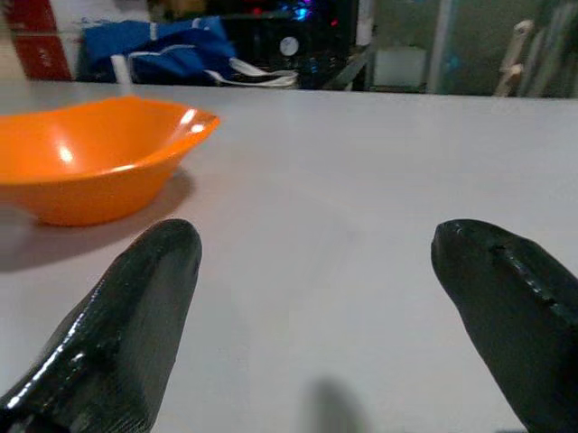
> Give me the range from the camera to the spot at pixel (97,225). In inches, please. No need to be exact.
10
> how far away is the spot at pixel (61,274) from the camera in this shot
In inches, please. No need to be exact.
8
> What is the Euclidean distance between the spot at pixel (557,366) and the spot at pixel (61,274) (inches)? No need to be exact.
9
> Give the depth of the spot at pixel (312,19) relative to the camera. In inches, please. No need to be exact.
38
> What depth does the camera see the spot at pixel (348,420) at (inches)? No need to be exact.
5
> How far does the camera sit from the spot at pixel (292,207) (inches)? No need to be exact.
10
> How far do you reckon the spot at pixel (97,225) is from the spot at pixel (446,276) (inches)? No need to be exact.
9
